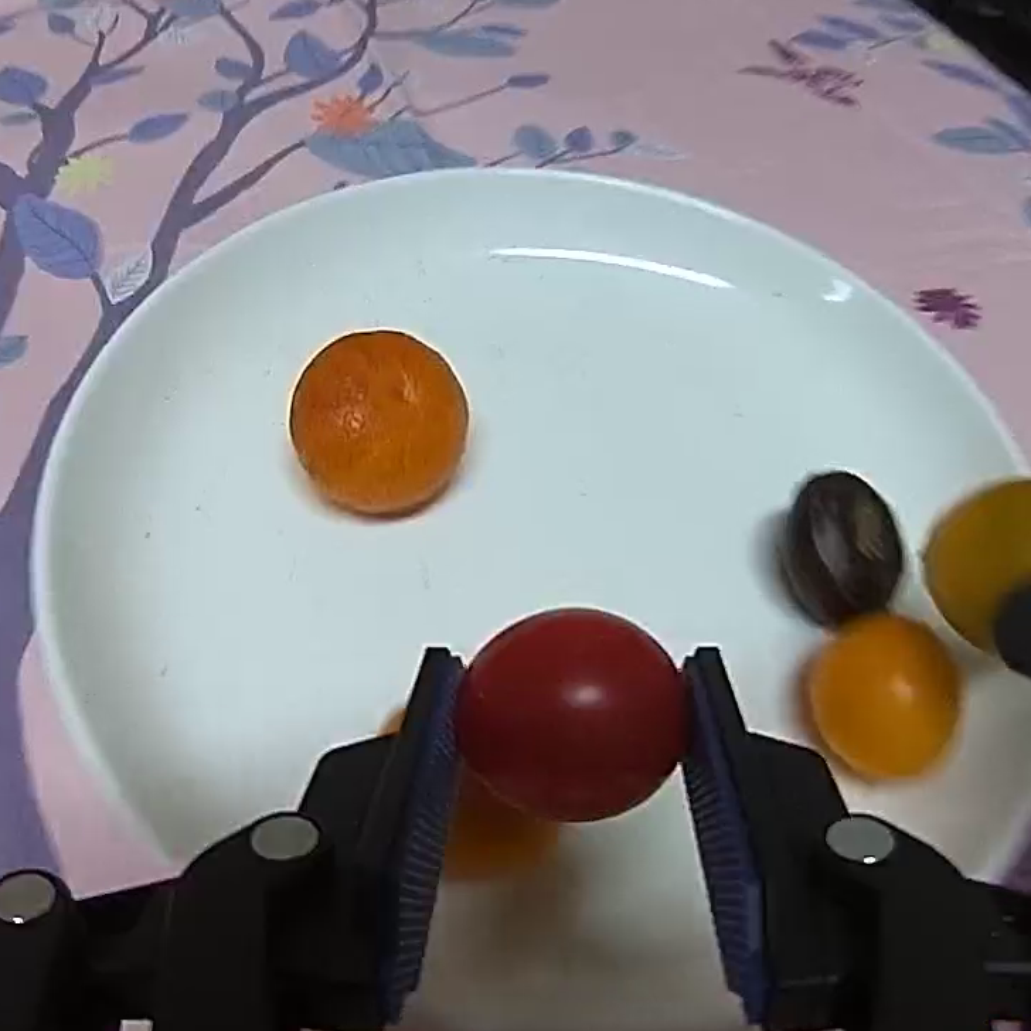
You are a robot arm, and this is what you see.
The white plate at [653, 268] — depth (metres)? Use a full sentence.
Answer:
Along the camera's viewing axis, the white plate at [653, 268] is 0.284 m out.
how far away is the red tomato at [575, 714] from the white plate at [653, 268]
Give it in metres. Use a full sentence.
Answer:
From the white plate at [653, 268] to the red tomato at [575, 714] it is 0.205 m.
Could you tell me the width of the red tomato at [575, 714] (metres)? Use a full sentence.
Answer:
Measured across, the red tomato at [575, 714] comes to 0.030 m.
